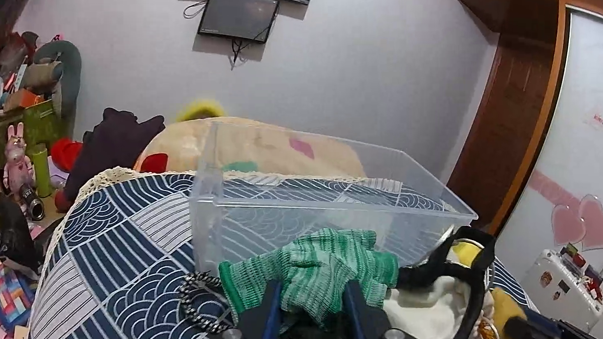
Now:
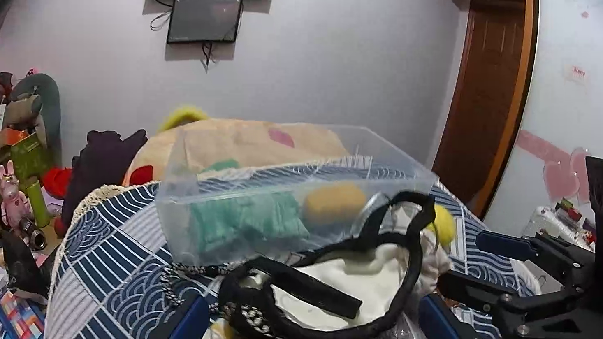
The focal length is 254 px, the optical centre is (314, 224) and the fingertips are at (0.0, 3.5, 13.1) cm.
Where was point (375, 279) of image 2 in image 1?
[429, 313]
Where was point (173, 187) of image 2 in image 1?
[202, 184]
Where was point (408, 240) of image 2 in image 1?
[470, 276]
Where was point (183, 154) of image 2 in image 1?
[213, 149]
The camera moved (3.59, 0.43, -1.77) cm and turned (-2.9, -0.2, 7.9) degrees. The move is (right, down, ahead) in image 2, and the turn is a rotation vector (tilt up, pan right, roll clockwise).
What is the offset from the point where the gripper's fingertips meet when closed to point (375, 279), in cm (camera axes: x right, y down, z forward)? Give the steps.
Same point in image 1: (429, 313)
Lens distortion: too large to triangulate
Depth by eye ≈ 14.2 cm
Right of the camera ≈ 3.5 cm
Down from the camera ≈ 3.2 cm
Offset = (right, down, depth) - fingertips = (3.5, 3.2, 14.2) - (0.0, 3.5, 13.1) = (3.5, -0.3, 1.1) cm
Would closing now pinch that exact spot? maybe
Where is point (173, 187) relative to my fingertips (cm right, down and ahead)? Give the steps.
Same point in image 1: (202, 184)
Lens distortion: too large to triangulate
Depth by eye ≈ 18.6 cm
Right of the camera ≈ -11.7 cm
Down from the camera ≈ -3.1 cm
Offset = (right, down, depth) - fingertips = (-11.7, -3.1, 18.6) - (0.0, 3.5, 13.1) = (-11.7, -6.6, 5.5) cm
Would closing now pinch that exact spot? no
